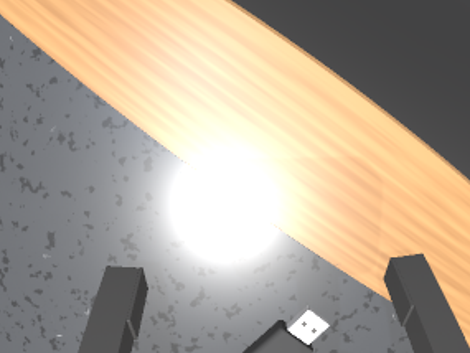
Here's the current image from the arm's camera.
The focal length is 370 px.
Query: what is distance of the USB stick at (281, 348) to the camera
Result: 0.14m.
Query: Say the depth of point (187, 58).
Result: 0.13m.
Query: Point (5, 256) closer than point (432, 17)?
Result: Yes.
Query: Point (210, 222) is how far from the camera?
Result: 0.14m.
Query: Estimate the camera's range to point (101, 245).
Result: 0.14m.
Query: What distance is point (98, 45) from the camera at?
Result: 0.13m.
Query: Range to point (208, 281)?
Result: 0.14m.
